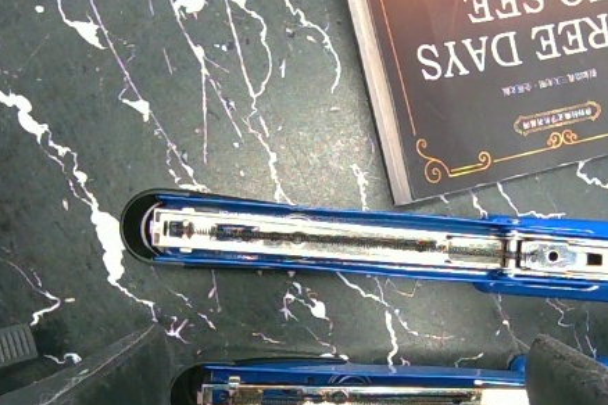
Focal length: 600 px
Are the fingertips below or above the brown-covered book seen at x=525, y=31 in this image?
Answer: below
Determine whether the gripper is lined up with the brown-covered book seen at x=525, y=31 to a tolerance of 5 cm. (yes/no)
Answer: no
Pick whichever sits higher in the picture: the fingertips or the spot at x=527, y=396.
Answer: the fingertips
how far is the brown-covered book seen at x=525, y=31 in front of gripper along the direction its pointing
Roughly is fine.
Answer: ~14 cm
